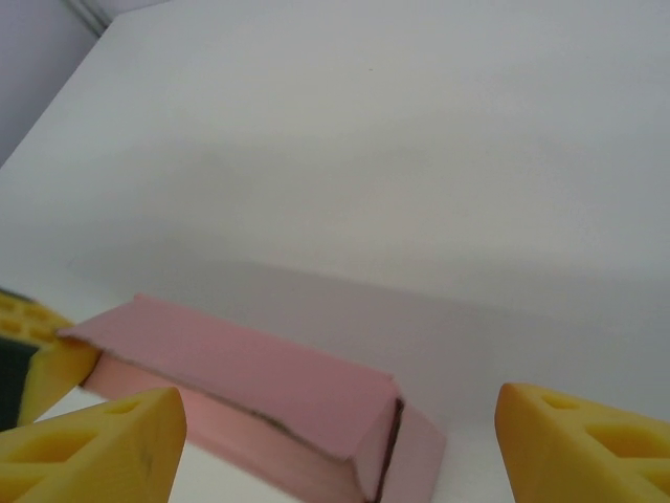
Q: Which sits further from the lens, the surface at (201, 135) or the surface at (341, 396)?
A: the surface at (201, 135)
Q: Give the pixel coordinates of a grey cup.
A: can't see any grey cup
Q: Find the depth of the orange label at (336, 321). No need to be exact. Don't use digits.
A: no orange label in this image
Q: Give me the direct distance from the surface at (553, 442) to the surface at (638, 123). No need to be exact. Don't use digits.
A: twenty-seven centimetres
